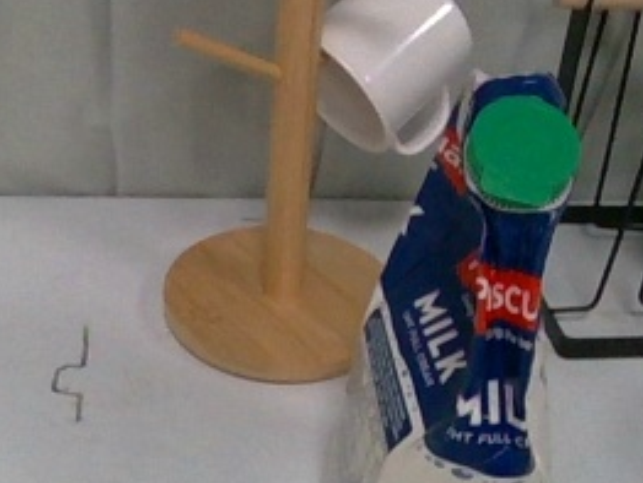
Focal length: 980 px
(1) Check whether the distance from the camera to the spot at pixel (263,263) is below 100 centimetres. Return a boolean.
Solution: True
